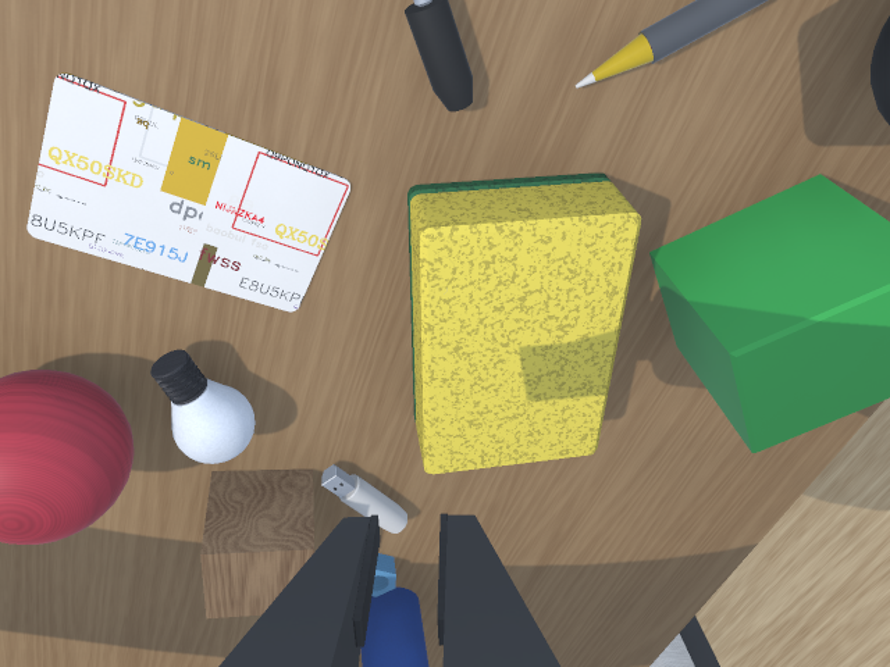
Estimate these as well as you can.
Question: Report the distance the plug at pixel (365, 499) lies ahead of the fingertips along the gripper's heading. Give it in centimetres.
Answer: about 13.8 centimetres

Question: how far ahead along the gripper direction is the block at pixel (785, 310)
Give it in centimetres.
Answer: about 9.0 centimetres

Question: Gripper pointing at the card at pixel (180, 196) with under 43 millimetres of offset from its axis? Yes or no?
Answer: no

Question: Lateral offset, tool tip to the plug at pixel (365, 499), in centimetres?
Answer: left by 2.9 centimetres

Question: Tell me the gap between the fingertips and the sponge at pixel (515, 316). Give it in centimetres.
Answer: about 10.4 centimetres

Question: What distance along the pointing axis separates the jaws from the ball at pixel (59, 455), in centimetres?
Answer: about 7.0 centimetres

